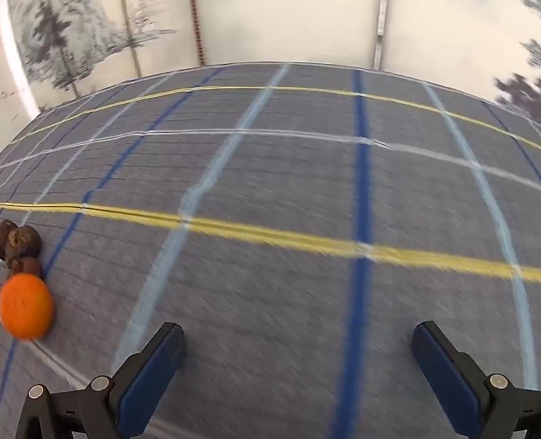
z offset the surface at (208, 150) from the surface at (429, 436) (mm)	149
nearer of the surface at (177, 310) and the surface at (391, 47)	surface at (177, 310)
viewer distance to the surface at (436, 216) (mm)	149
distance from camera to the surface at (115, 247) (mm)	153
the surface at (325, 226) z-depth (mm)	149
